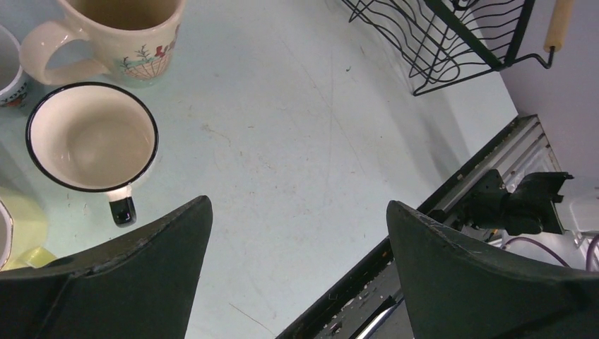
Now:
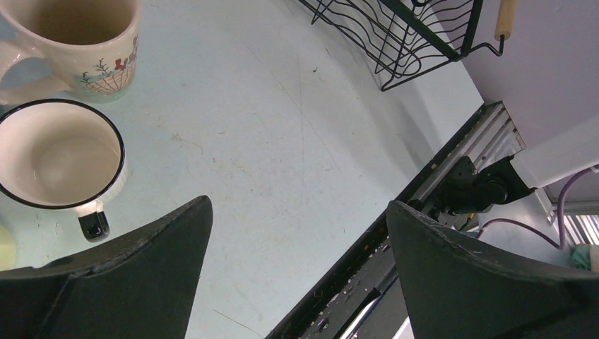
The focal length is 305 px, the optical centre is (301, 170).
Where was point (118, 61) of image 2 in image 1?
[159, 48]
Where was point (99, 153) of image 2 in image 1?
[130, 138]
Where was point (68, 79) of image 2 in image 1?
[108, 63]
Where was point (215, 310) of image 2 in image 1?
[231, 304]
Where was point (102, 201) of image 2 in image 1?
[131, 187]
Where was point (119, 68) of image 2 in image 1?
[158, 55]
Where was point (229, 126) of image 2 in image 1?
[259, 120]
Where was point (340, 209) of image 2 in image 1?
[362, 213]
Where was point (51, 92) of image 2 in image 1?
[90, 75]
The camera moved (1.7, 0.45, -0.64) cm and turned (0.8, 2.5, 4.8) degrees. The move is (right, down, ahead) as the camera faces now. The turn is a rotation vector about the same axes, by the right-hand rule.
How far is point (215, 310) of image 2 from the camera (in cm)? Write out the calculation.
Match in image 1: (231, 304)
Lens distortion: small
Corrected for the turn = (231, 304) rotated by (-0.8, -2.5, -4.8) degrees = (228, 317)
Parallax in x = 228 - 215 = 13 px
Pixels from centre = 228 - 301 = -73 px
Depth = (focal length * move right - pixels from centre * move ahead) / parallax = (305 * 1.7 - (-73) * (-0.64)) / 13 = (518.5 - 46.72) / 13 = 471.78 / 13 = 36.3 cm
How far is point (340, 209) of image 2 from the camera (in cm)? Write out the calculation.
Match in image 1: (362, 213)
Lens distortion: small
Corrected for the turn = (362, 213) rotated by (-0.8, -2.5, -4.8) degrees = (352, 212)
Parallax in x = 352 - 340 = 12 px
Pixels from centre = 352 - 301 = 51 px
Depth = (focal length * move right - pixels from centre * move ahead) / parallax = (305 * 1.7 - 51 * (-0.64)) / 12 = (518.5 - (-32.64)) / 12 = 551.14 / 12 = 45.9 cm
